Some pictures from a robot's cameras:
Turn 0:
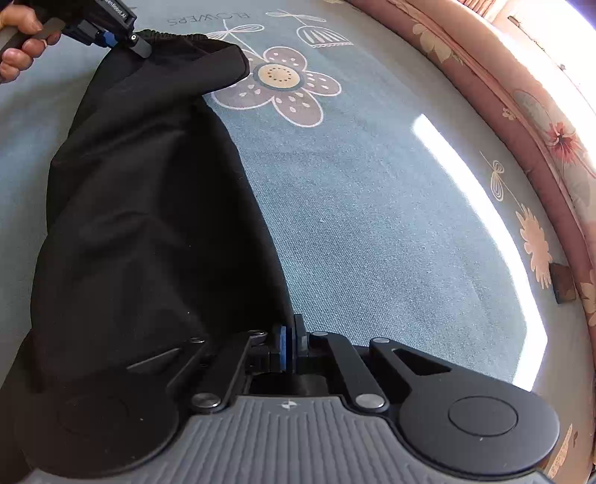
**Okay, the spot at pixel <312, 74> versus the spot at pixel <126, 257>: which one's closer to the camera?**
The spot at pixel <126, 257> is in front.

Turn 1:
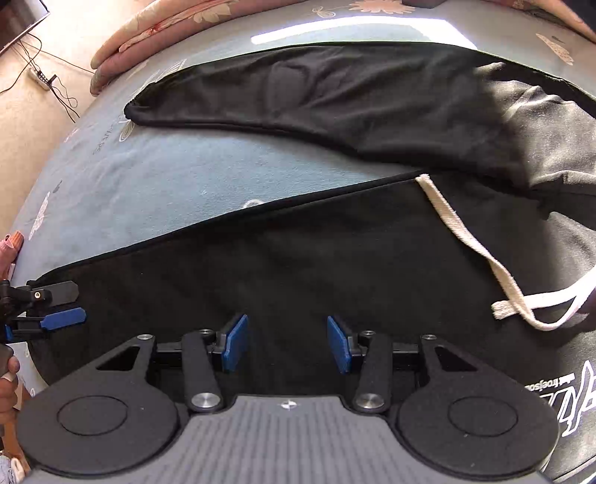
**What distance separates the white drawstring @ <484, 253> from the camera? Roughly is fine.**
About 17 cm from the camera.

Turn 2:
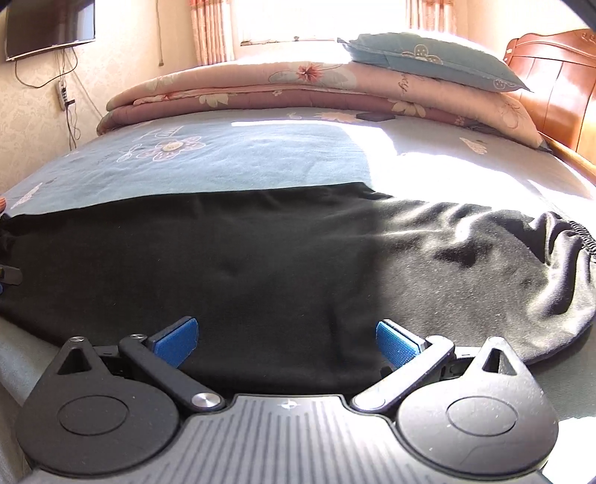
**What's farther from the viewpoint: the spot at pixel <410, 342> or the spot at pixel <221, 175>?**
The spot at pixel <221, 175> is farther.

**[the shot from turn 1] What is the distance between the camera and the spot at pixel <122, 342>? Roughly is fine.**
About 24 cm.

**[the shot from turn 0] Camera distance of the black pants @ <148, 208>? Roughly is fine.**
16 cm, roughly.

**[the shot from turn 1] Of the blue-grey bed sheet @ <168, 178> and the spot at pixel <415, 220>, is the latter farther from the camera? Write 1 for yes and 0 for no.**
0

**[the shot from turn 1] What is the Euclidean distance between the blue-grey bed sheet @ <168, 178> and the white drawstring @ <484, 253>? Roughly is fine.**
It comes to 35 cm.

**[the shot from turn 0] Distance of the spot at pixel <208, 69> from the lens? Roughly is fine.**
19 cm, roughly.

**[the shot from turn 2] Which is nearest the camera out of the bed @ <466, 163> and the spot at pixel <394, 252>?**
It looks like the spot at pixel <394, 252> is nearer.

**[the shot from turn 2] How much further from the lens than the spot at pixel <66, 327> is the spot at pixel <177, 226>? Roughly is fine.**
Around 11 cm, I think.

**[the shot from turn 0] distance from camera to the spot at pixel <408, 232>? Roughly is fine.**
The camera is 24 cm from the spot at pixel <408, 232>.

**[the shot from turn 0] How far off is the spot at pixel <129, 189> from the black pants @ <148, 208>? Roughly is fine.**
2 cm

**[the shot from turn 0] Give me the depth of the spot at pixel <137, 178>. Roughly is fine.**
Roughly 16 cm.

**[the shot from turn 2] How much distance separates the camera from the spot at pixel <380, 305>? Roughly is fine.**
Estimated at 19 cm.

